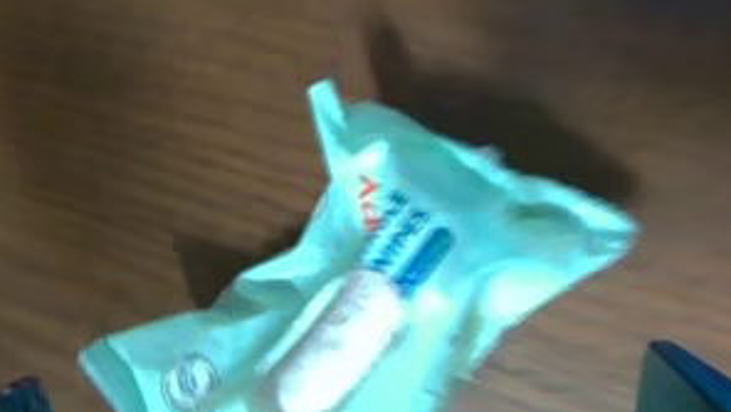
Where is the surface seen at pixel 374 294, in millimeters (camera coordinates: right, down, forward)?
(2, 19, 178)

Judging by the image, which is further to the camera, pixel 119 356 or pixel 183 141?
pixel 183 141

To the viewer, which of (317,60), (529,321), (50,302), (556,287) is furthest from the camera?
(50,302)

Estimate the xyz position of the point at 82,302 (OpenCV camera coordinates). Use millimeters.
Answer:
(-88, 30, 247)

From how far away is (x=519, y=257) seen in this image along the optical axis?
0.182 meters

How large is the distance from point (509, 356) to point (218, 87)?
0.369 feet

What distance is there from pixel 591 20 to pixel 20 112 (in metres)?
0.181

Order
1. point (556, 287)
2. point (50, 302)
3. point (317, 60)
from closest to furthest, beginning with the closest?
point (556, 287) < point (317, 60) < point (50, 302)

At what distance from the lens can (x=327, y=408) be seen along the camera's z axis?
182mm

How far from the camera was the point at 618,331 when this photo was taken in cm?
20.2

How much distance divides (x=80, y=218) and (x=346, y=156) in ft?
0.343

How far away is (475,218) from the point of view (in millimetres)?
181

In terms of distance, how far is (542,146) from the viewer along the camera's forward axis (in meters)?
0.209

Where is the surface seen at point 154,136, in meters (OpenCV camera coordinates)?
(-0.065, -0.021, 0.243)

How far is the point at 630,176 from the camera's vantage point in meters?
0.202

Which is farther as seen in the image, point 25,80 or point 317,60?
point 25,80

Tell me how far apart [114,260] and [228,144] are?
51mm

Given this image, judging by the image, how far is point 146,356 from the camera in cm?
20.1

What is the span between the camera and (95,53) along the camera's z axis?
251mm

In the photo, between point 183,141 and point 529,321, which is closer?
point 529,321

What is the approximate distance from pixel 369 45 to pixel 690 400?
156 millimetres

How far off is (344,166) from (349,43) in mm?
51

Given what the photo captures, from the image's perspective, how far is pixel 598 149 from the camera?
0.205 meters
